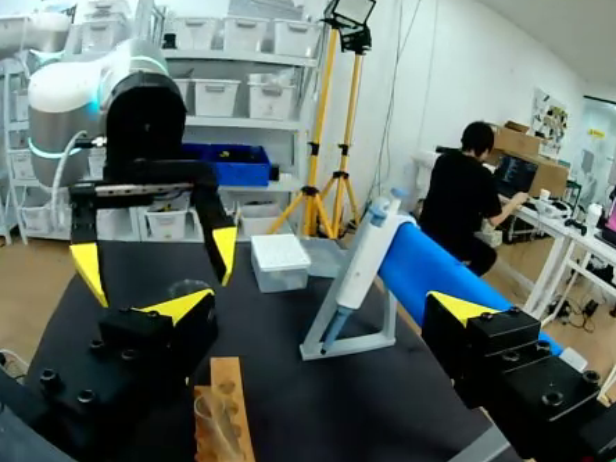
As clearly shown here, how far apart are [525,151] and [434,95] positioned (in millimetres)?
1383

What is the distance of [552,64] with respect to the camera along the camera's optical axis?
8.722 ft

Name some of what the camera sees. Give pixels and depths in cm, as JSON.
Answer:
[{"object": "pipette", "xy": [361, 271], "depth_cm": 31.3}, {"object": "blue stand", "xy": [428, 271], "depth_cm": 25.4}]

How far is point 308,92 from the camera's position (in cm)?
197.9

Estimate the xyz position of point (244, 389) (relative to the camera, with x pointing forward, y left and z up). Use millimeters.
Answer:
(378, 93, -234)

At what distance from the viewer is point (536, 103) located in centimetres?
282.9

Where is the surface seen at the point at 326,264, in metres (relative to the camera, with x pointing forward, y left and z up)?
(0.651, -0.041, -0.074)

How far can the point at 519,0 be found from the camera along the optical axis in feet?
5.47

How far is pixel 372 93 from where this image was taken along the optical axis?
2.29 meters

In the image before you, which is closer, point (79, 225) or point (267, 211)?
point (79, 225)

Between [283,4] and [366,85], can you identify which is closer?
[283,4]

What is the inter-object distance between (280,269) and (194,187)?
35.7 centimetres

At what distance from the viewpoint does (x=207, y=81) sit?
1493 mm

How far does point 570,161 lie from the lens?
3535 mm

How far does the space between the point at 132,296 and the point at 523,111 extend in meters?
4.29

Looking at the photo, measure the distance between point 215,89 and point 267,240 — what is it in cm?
131.1

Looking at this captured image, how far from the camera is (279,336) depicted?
48.7 centimetres
